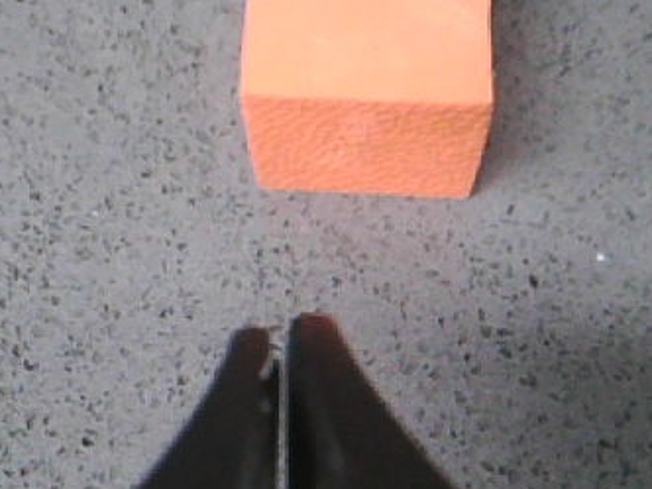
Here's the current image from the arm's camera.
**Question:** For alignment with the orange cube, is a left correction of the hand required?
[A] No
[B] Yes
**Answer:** [A] No

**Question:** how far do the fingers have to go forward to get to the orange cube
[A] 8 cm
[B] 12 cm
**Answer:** [B] 12 cm

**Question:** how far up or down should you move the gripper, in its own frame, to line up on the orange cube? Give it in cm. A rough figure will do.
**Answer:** up: 1 cm

